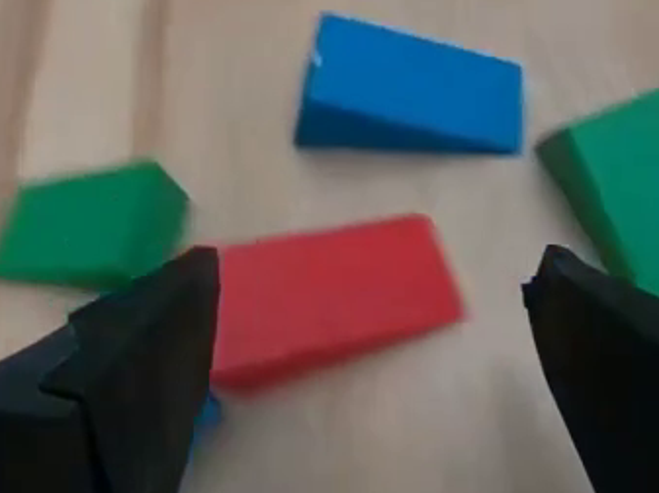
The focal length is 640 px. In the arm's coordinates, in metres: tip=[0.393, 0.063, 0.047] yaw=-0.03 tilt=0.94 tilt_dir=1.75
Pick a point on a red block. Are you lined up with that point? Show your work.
Red block: pixel (333, 292)
Going straight down, the gripper lands at: (419, 343)
Offset right in the picture: about -0.018 m
Offset up in the picture: about 0.010 m
Picture right, in the arm's axes = (cos(yaw), sin(yaw)) = (cos(-0.03), sin(-0.03)) = (1.000, -0.030)
Picture up, in the arm's axes = (-sin(yaw), cos(yaw)) = (0.030, 1.000)
Move = offset right * picture right + offset up * picture up = -0.018 * (1.000, -0.030) + 0.010 * (0.030, 1.000) = (-0.018, 0.011) m
Goal = tip + move = (0.393, 0.063) + (-0.018, 0.011) = (0.375, 0.074) m
Distance to move = sqrt((-0.018)^2 + 0.011^2) = 0.021 m
Lined up (within 0.02 m)? 0.021 >= 0.02, so no
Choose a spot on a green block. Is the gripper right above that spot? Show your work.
Green block: pixel (94, 224)
Going straight down, the gripper lands at: (419, 343)
Offset right in the picture: about -0.081 m
Offset up in the picture: about 0.032 m
Picture right, in the arm's axes = (cos(yaw), sin(yaw)) = (cos(-0.03), sin(-0.03)) = (1.000, -0.030)
Picture up, in the arm's axes = (-sin(yaw), cos(yaw)) = (0.030, 1.000)
Move = offset right * picture right + offset up * picture up = -0.081 * (1.000, -0.030) + 0.032 * (0.030, 1.000) = (-0.080, 0.034) m
Goal = tip + move = (0.393, 0.063) + (-0.080, 0.034) = (0.313, 0.097) m
Distance to move = sqrt((-0.080)^2 + 0.034^2) = 0.087 m
Lined up (within 0.02 m)? 0.087 >= 0.02, so no
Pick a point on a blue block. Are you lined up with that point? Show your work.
Blue block: pixel (403, 92)
Going straight down, the gripper lands at: (419, 343)
Offset right in the picture: about 0.002 m
Offset up in the picture: about 0.063 m
Picture right, in the arm's axes = (cos(yaw), sin(yaw)) = (cos(-0.03), sin(-0.03)) = (1.000, -0.030)
Picture up, in the arm's axes = (-sin(yaw), cos(yaw)) = (0.030, 1.000)
Move = offset right * picture right + offset up * picture up = 0.002 * (1.000, -0.030) + 0.063 * (0.030, 1.000) = (0.004, 0.063) m
Goal = tip + move = (0.393, 0.063) + (0.004, 0.063) = (0.397, 0.126) m
Distance to move = sqrt(0.004^2 + 0.063^2) = 0.063 m
Lined up (within 0.02 m)? 0.063 >= 0.02, so no
